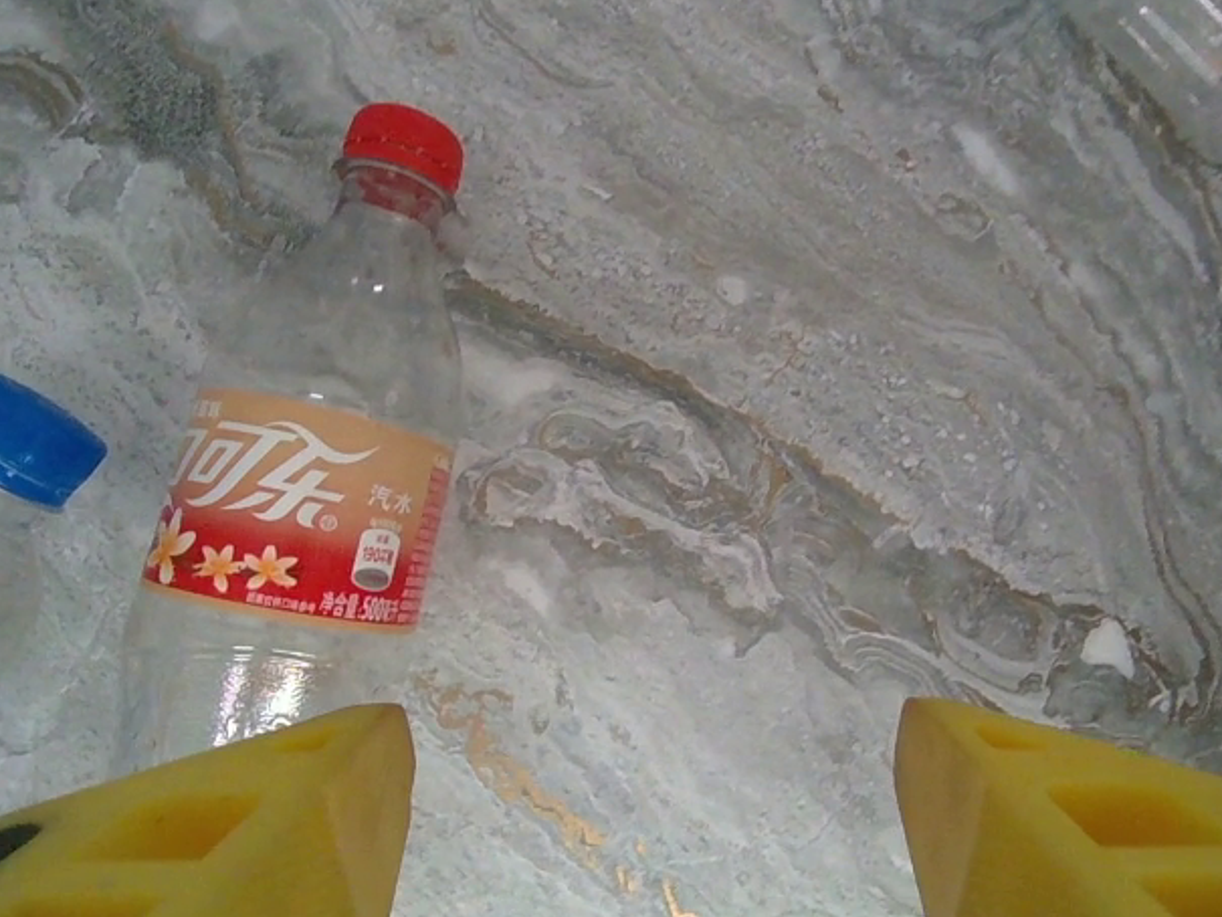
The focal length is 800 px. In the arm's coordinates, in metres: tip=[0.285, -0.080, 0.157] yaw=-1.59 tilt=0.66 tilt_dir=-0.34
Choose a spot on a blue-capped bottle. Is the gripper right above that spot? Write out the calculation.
Blue-capped bottle: at (39, 453)
Where the gripper would land: (533, 656)
Error right in the picture ≈ -0.116 m
Error up in the picture ≈ 0.049 m
Picture right, in the arm's axes = (cos(yaw), sin(yaw)) = (cos(-1.59), sin(-1.59)) = (-0.019, -1.000)
Picture up, in the arm's axes = (-sin(yaw), cos(yaw)) = (1.000, -0.019)
Move = error right · picture right + error up · picture up = -0.116 · (-0.019, -1.000) + 0.049 · (1.000, -0.019) = (0.051, 0.115) m
Goal = tip + move = (0.285, -0.080) + (0.051, 0.115) = (0.336, 0.035) m
Length of the move = √(0.051² + 0.115²) = 0.126 m
Lined up (within 0.02 m)? 0.126 ≥ 0.02, so no
